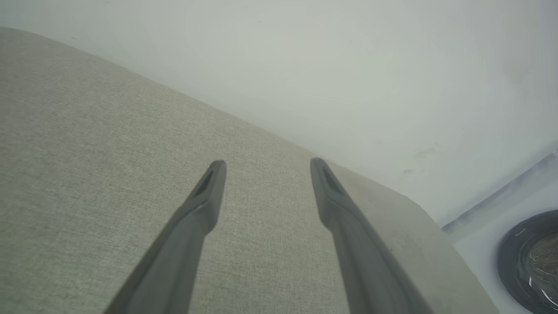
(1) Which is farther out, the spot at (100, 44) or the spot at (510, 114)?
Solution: the spot at (510, 114)
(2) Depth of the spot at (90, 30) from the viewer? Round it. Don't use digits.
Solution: nineteen inches
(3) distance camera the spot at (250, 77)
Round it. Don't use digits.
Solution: twenty-three inches
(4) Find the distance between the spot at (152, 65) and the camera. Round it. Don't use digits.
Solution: twenty-one inches
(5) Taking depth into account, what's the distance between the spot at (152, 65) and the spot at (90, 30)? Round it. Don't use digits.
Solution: six inches
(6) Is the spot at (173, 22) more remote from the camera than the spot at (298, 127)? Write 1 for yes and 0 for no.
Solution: 0
